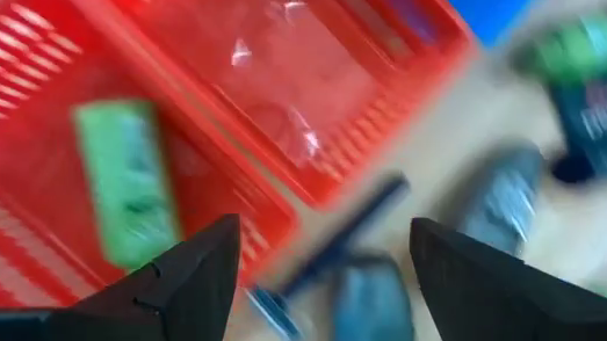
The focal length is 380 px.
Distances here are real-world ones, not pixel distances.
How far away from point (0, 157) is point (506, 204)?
0.887 ft

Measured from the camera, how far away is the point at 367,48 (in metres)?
0.22

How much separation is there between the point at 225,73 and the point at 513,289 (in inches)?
6.84

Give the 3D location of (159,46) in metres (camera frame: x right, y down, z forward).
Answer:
(-0.076, -0.065, 0.195)

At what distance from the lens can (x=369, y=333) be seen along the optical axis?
7.28 inches

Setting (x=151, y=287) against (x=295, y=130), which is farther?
(x=295, y=130)

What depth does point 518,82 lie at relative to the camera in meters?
0.25

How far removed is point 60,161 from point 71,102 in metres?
0.03

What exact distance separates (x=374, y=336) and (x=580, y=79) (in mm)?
214

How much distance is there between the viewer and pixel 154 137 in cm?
17.4

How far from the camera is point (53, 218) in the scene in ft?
0.63

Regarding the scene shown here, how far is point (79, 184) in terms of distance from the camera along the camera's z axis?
19.3 cm

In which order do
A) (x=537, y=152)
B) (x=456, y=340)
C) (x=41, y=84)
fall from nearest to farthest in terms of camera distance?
(x=456, y=340) < (x=41, y=84) < (x=537, y=152)

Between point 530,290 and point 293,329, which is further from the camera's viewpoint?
point 293,329

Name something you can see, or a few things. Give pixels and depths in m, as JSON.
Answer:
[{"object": "green bottle", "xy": [128, 190], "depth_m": 0.154}]

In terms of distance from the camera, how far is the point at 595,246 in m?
0.26

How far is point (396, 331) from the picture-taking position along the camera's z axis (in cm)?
18.5

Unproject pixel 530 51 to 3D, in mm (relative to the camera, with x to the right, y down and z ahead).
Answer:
(146, -77, 244)
